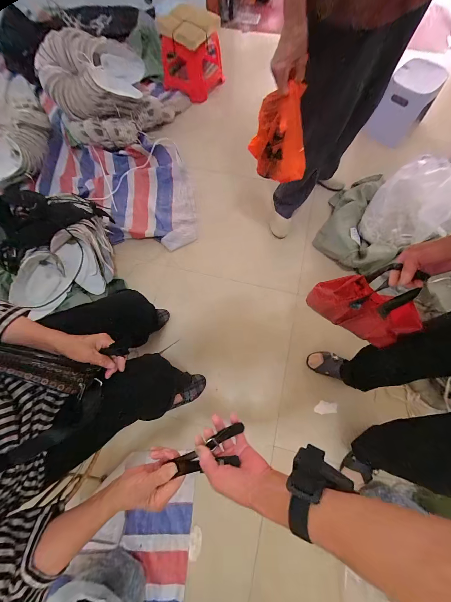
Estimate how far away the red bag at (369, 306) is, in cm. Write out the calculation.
Opposite edges: (307, 305), (415, 305)
Actual span ~ 26.2 cm
Span in the image = 415 - 307 = 108 px
Focal length ~ 240 px
Depth = focal length * actual span / span in the image = 240 * 26.2 / 108 = 58.2 cm
